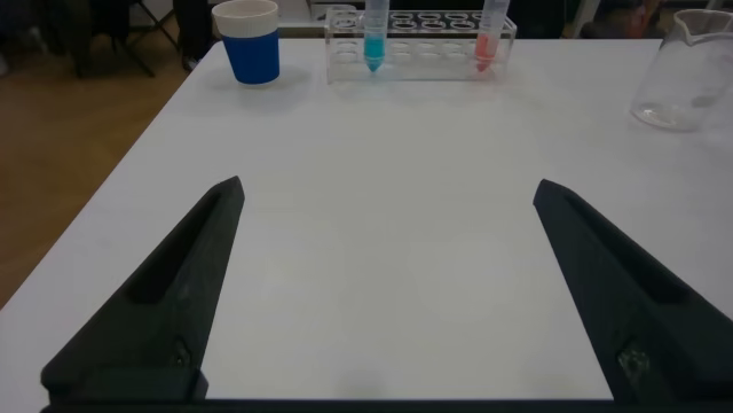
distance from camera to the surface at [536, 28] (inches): 46.6
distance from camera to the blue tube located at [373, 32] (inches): 17.8
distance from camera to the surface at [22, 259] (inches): 46.3
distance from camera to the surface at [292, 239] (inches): 11.5
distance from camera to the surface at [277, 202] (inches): 12.7
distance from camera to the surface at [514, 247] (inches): 11.3
